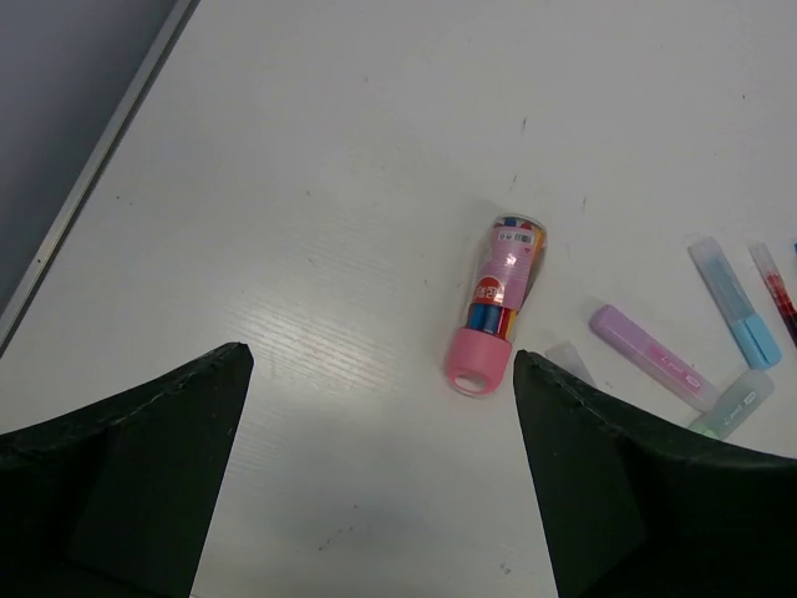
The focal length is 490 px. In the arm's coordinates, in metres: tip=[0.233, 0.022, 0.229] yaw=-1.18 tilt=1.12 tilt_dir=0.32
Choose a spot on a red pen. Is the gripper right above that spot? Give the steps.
Red pen: at (762, 258)
Where the gripper would land: (350, 393)
Gap right in the image ~ 0.357 m
Gap up in the image ~ 0.120 m
Image right, in the arm's axes = (cos(yaw), sin(yaw)) = (cos(-1.18), sin(-1.18)) = (0.381, -0.925)
Image up, in the arm's axes = (-sin(yaw), cos(yaw)) = (0.925, 0.381)
Move = gap right * image right + gap up * image up = 0.357 * (0.381, -0.925) + 0.120 * (0.925, 0.381) = (0.247, -0.285) m
Goal = tip + move = (0.233, 0.022) + (0.247, -0.285) = (0.480, -0.263) m
Length of the move = sqrt(0.247**2 + (-0.285)**2) = 0.377 m
Lined up (within 0.02 m)? 0.377 >= 0.02, so no
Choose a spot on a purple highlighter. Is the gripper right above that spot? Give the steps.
Purple highlighter: at (610, 324)
Where the gripper would land: (350, 393)
Gap right in the image ~ 0.202 m
Gap up in the image ~ 0.055 m
Image right, in the arm's axes = (cos(yaw), sin(yaw)) = (cos(-1.18), sin(-1.18)) = (0.381, -0.925)
Image up, in the arm's axes = (-sin(yaw), cos(yaw)) = (0.925, 0.381)
Move = gap right * image right + gap up * image up = 0.202 * (0.381, -0.925) + 0.055 * (0.925, 0.381) = (0.128, -0.166) m
Goal = tip + move = (0.233, 0.022) + (0.128, -0.166) = (0.361, -0.144) m
Length of the move = sqrt(0.128**2 + (-0.166)**2) = 0.210 m
Lined up (within 0.02 m)? 0.210 >= 0.02, so no
